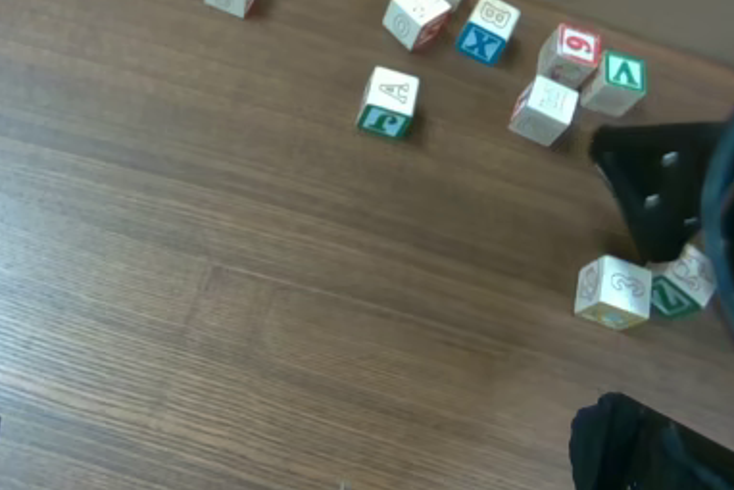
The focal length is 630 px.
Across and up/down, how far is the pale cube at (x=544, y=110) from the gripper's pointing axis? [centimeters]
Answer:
16.3 cm to the right, 4.9 cm down.
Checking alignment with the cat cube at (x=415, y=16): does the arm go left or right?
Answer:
Right.
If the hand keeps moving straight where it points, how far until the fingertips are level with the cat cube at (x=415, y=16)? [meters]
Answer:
Around 0.366 m.
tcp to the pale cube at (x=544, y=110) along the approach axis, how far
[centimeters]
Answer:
Around 31.9 cm.
